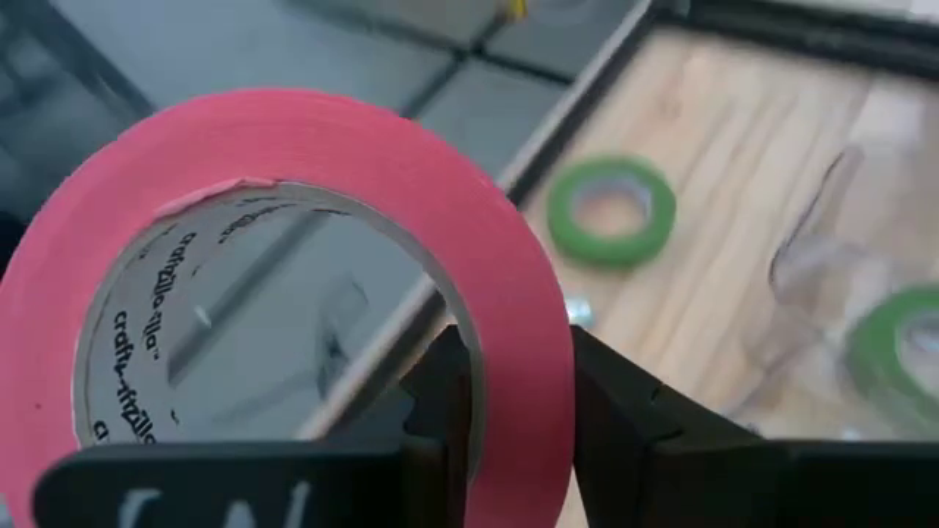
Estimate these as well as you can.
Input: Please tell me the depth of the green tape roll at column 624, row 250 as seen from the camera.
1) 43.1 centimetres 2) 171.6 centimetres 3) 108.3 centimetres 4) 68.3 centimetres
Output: 1
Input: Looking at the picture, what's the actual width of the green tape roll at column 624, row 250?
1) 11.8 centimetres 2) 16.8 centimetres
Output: 1
